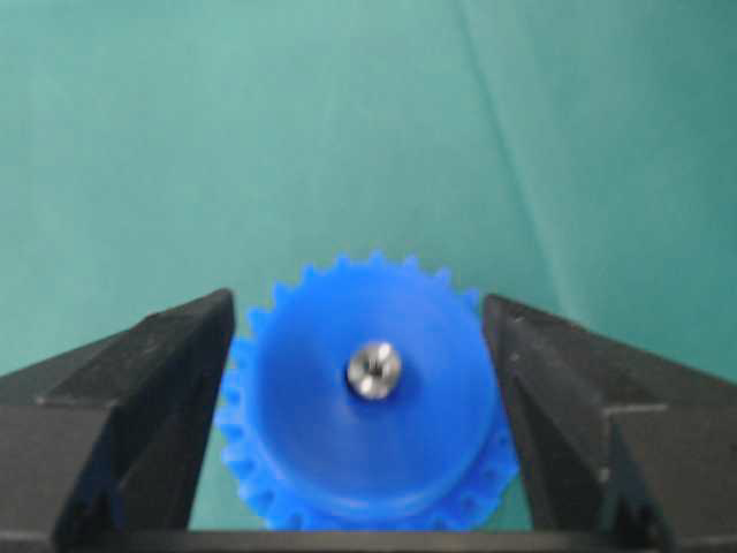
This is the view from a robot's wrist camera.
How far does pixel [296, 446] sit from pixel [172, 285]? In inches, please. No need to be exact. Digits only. 3
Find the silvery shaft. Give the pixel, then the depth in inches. [374, 372], 7 in
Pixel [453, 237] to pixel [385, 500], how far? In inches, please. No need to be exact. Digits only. 4
